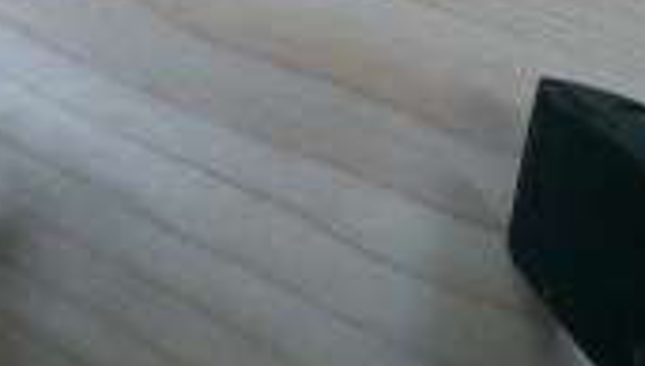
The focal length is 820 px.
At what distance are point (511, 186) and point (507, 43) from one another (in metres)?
0.023

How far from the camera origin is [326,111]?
0.119 metres

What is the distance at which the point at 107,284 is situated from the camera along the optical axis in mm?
104

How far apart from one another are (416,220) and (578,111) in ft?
0.106

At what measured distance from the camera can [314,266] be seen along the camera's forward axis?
110 mm

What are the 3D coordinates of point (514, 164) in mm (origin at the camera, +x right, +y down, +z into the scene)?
(26, -3, 120)

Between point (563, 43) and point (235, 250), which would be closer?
point (235, 250)

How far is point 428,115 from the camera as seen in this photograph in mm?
121

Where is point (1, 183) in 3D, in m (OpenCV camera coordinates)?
(-0.044, 0.000, 0.107)

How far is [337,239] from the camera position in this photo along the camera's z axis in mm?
111

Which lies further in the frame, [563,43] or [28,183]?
[563,43]

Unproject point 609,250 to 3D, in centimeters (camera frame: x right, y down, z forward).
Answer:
(2.6, 0.6, 8.4)

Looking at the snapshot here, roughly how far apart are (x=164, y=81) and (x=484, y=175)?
4.6 centimetres

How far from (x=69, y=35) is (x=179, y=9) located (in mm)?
17

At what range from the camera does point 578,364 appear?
11.0cm

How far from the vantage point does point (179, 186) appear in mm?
111

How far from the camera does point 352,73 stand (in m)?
0.122

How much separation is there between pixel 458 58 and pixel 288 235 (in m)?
0.038

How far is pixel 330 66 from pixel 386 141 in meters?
0.014

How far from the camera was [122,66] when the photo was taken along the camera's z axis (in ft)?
0.383
